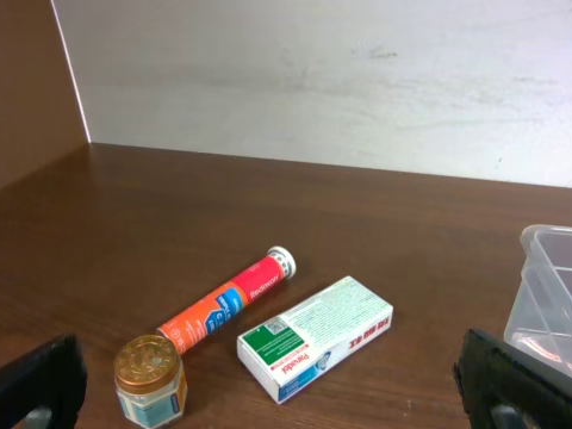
Prompt: Is the point at (491, 306) nearer than 0.8 m to the camera or not?
A. No B. Yes
Response: B

Prompt: Is the point at (329, 371) nearer than 0.2 m to the camera or not?
A. Yes B. No
Response: B

Prompt: Is the point at (187, 181) nearer than 0.27 m to the camera or not?
A. No B. Yes
Response: A

Prompt: Is the point at (288, 228) nearer than 0.3 m to the camera or not?
A. Yes B. No
Response: B

